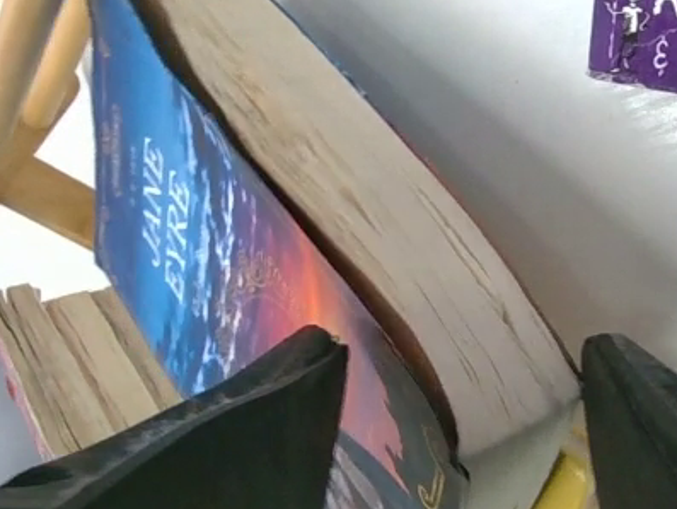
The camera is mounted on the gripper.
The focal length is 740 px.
* **larger camera distance the spot at column 340, row 183 or the spot at column 302, row 475:** The spot at column 340, row 183.
* **depth to the spot at column 476, row 402:** 14.8 cm.
* **which nearer the spot at column 265, row 462 vs the spot at column 387, row 274:** The spot at column 265, row 462.
* **the spot at column 665, row 255 camera range:** 18.0 cm.
* **camera range to the spot at column 379, row 347:** 16.0 cm.
* **distance from the spot at column 265, row 462 to the spot at column 379, row 347:** 6.3 cm.
